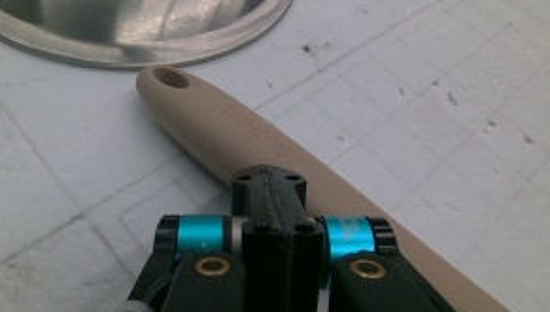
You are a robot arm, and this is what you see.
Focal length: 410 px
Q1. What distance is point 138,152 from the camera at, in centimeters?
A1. 12.1 centimeters from the camera.

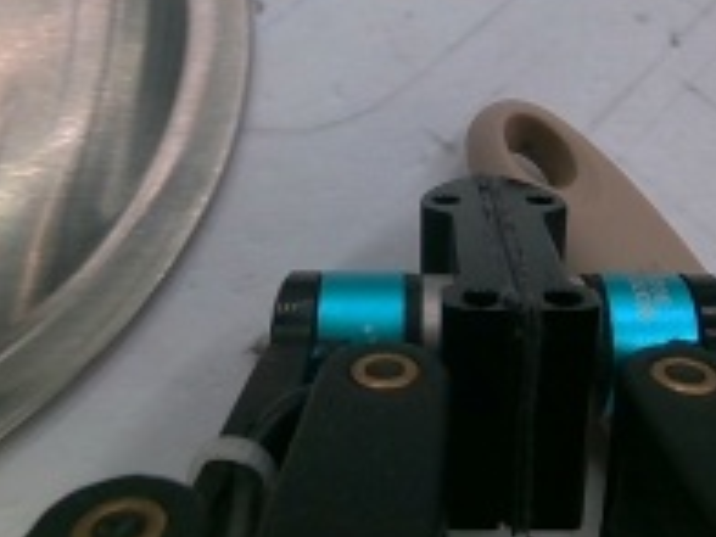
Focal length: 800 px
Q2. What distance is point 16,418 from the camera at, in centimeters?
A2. 10.6 centimeters from the camera.

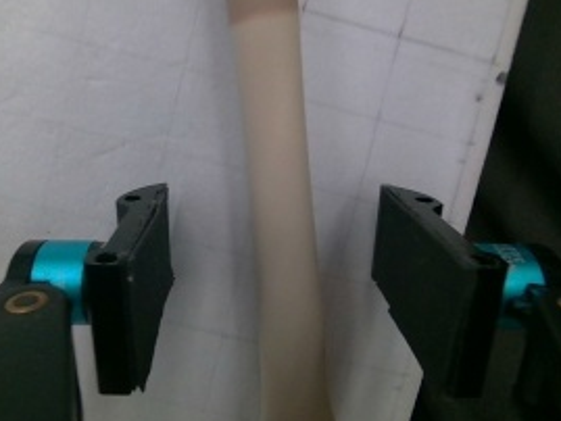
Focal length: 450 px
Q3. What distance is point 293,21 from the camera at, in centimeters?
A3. 8.8 centimeters from the camera.

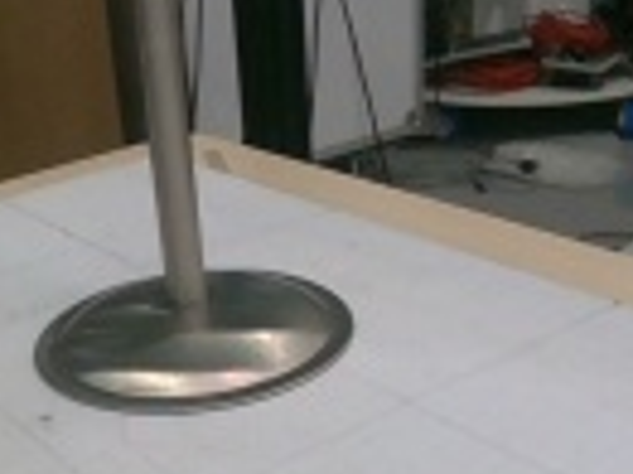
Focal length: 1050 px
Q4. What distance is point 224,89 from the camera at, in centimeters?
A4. 229.6 centimeters from the camera.

